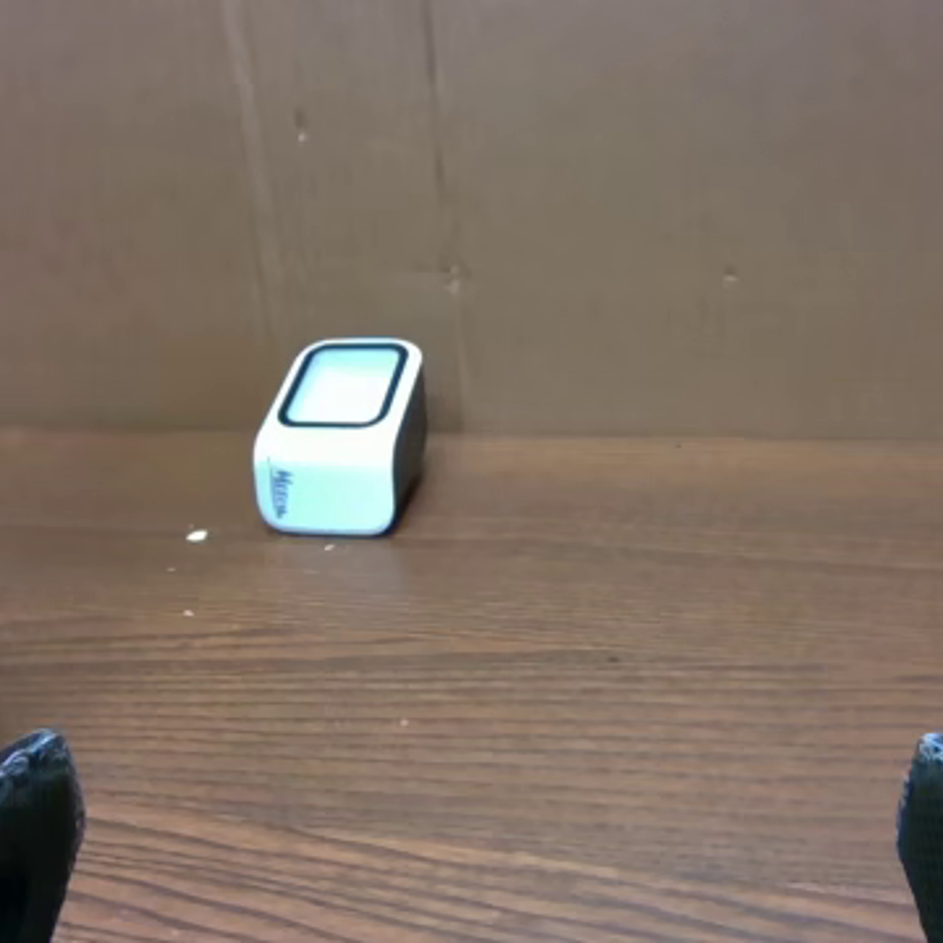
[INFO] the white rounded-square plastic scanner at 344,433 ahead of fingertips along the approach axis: 0.408 m
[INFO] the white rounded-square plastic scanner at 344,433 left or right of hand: Left
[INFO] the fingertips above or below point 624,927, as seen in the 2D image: Above
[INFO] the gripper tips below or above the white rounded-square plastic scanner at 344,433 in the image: Below
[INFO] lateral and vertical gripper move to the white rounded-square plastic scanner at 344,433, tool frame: 0.089 m to the left, 0.125 m down
